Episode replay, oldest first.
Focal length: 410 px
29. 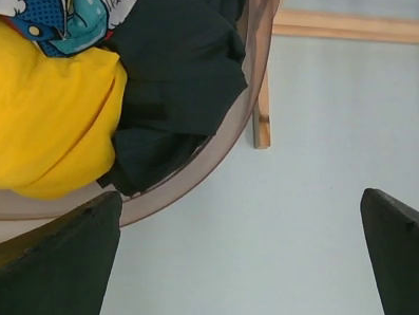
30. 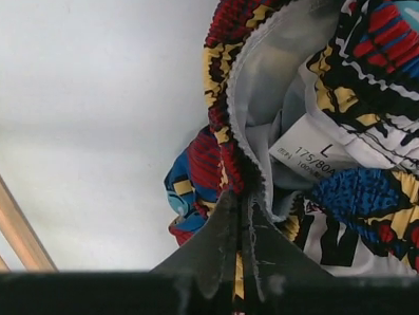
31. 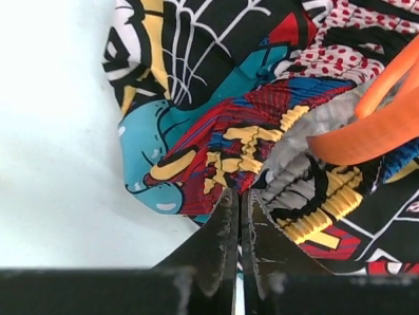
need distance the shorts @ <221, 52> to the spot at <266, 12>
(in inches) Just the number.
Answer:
1.2
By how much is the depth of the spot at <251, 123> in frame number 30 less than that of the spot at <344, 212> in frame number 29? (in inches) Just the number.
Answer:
11.6
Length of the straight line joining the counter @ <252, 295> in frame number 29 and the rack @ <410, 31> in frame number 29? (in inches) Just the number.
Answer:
13.5
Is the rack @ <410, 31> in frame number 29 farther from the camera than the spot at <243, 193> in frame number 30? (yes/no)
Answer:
Yes
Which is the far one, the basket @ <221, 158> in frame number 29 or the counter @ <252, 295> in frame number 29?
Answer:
counter
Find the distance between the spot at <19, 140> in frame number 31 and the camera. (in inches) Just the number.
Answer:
9.8
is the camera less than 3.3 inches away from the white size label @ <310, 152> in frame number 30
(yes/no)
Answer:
No
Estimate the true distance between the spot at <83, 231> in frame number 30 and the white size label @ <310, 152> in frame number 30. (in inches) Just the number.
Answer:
8.4
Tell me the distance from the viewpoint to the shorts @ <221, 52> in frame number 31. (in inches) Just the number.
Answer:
8.1
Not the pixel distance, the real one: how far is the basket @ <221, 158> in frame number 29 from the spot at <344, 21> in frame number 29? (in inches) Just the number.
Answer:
8.9
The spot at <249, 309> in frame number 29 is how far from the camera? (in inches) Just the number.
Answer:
16.4
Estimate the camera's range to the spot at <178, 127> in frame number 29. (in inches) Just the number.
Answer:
13.4
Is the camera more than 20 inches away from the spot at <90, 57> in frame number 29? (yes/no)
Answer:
No
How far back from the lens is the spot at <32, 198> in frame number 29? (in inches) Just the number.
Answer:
13.9
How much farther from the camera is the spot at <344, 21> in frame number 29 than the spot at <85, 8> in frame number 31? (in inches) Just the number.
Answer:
8.1
